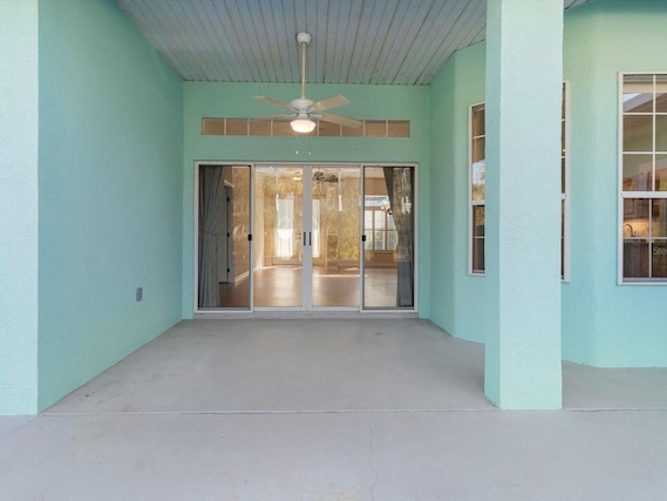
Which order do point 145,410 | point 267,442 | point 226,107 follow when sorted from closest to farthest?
point 267,442, point 145,410, point 226,107

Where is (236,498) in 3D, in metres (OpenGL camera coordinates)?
(-0.44, -1.11, -1.67)

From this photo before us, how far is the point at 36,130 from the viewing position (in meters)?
2.40

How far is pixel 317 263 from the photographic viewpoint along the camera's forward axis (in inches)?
223

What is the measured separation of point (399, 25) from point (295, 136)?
6.85ft

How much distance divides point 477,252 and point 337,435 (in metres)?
2.96

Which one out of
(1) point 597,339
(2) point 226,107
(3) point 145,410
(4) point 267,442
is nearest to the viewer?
(4) point 267,442

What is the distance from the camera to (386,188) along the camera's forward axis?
5593mm

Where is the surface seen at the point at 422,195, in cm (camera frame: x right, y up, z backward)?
(128, 79, -545)

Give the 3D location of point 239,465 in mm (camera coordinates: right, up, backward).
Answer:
(-482, -1100, -1909)

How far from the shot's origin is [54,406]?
2.52 m

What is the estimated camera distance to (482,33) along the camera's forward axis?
13.3 ft

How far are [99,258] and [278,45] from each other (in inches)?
117

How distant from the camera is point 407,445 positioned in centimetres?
212

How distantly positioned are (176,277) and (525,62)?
180 inches

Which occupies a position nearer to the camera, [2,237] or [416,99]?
[2,237]

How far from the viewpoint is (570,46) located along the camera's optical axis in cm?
358

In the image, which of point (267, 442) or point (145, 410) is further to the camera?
point (145, 410)

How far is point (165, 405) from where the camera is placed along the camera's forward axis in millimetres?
2577

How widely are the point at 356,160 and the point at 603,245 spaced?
10.4 ft

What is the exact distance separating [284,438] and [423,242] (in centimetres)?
383

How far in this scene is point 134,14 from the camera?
3.59 m

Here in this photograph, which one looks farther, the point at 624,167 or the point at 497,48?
the point at 624,167
